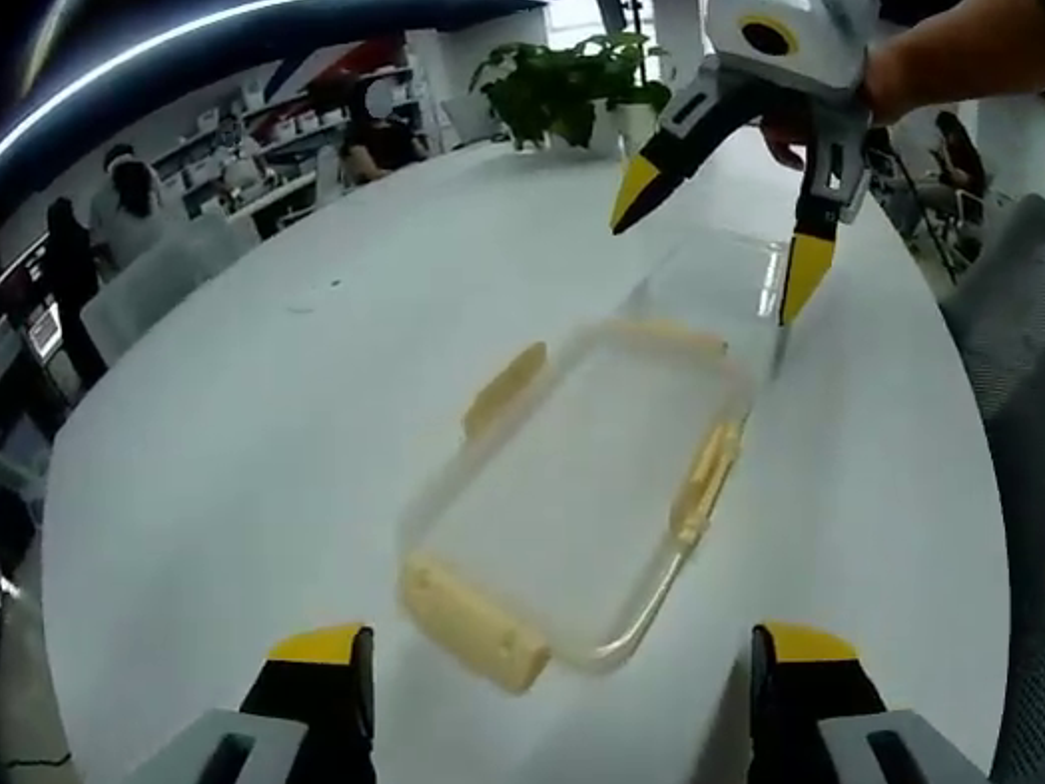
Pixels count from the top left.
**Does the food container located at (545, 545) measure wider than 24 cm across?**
No

